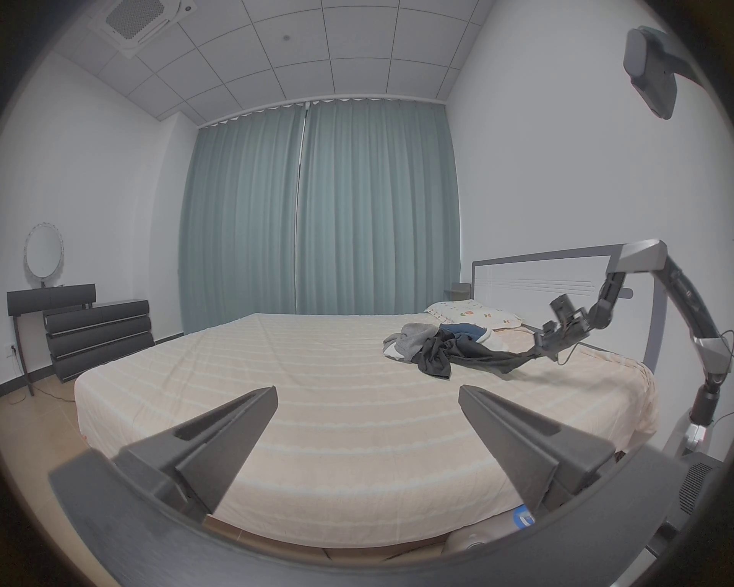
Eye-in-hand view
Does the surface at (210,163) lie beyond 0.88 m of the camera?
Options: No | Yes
Yes
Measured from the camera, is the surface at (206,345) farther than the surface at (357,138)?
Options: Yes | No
No
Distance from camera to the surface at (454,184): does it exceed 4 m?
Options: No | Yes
No
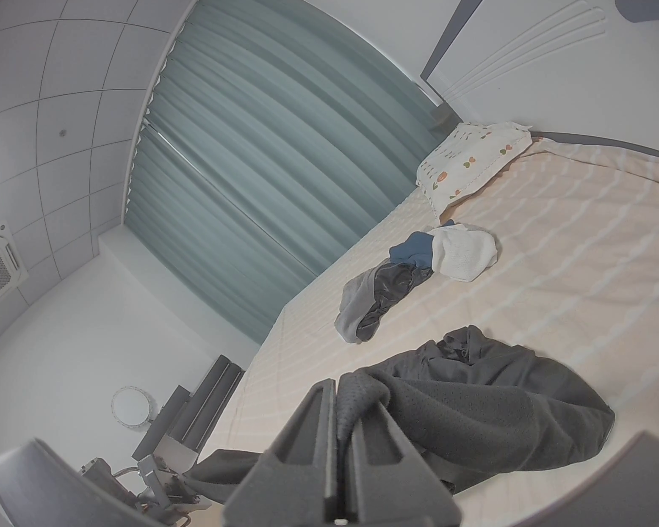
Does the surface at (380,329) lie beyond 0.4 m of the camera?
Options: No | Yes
Yes
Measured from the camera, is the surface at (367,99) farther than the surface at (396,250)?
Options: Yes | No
Yes
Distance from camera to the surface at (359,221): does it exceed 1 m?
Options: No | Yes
Yes
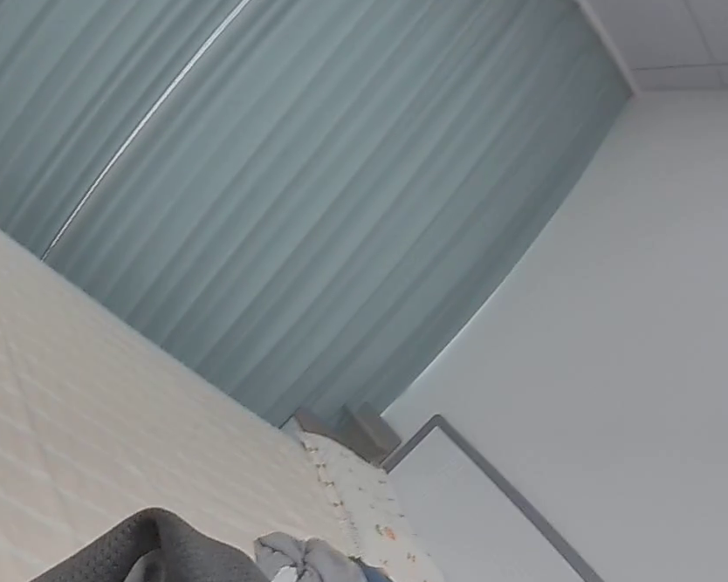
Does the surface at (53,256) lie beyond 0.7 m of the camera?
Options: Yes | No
Yes
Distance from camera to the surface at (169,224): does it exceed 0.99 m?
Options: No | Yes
Yes
